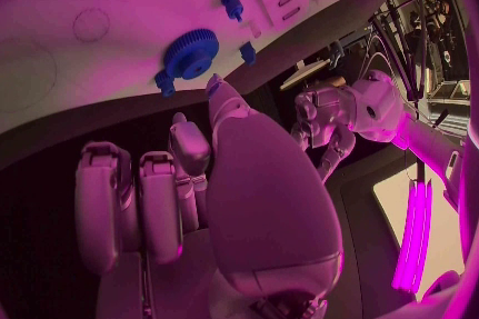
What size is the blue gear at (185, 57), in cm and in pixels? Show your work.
Physical size ≈ 5.5 cm
Edges: (166, 69), (217, 40)
Size in pixels = √((217 - 166)² + (69 - 40)²) = 59 px
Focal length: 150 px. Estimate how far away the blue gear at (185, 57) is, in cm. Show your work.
Depth = focal length · physical size / size in pixels = 150 · 5.5 / 59 = 14.0 cm
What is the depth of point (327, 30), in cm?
28.6
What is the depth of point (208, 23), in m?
0.123
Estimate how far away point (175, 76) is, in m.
0.150
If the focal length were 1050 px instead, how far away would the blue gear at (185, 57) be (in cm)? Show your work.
Depth = focal length · physical size / size in pixels = 1050 · 5.5 / 59 = 97.9 cm
